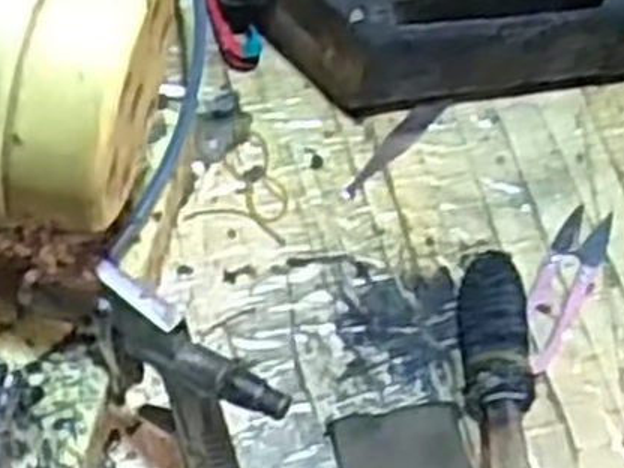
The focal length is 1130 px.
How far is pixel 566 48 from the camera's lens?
0.56 m

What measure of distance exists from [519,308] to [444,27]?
0.14 meters

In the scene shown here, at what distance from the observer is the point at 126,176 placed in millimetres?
377

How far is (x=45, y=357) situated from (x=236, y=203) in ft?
0.48

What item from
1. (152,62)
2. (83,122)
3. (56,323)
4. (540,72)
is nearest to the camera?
(83,122)

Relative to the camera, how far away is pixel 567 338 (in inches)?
20.59

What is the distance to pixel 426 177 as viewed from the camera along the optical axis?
556mm

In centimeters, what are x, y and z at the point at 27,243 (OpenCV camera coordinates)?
(-11.4, 0.4, 44.6)

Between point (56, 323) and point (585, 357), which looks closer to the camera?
point (56, 323)

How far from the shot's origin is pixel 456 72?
1.838 ft

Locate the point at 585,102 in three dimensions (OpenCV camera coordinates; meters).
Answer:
(0.141, -0.068, 0.596)

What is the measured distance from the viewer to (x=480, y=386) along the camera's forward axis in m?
0.49

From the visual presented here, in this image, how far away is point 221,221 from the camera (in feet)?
1.75

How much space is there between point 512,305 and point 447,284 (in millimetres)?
39

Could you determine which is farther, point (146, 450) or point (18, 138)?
point (146, 450)

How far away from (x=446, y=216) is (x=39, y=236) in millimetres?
199

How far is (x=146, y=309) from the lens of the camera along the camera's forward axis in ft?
1.28

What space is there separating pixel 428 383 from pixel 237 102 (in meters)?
0.16

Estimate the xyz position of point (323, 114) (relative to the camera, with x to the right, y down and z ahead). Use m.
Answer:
(0.005, -0.060, 0.566)

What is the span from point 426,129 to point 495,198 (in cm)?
5.1

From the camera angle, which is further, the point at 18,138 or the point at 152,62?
the point at 152,62

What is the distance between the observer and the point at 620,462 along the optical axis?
49.6 cm

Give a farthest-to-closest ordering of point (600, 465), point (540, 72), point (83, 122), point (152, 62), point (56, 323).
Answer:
1. point (540, 72)
2. point (600, 465)
3. point (56, 323)
4. point (152, 62)
5. point (83, 122)
